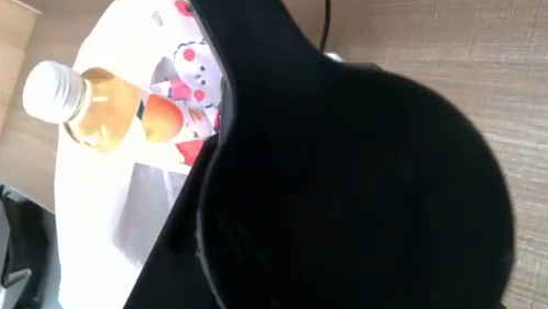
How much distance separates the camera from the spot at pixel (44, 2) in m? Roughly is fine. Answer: 0.66
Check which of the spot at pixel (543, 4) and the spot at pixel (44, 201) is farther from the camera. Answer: spot at pixel (44, 201)
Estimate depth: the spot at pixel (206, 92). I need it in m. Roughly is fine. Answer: 0.32
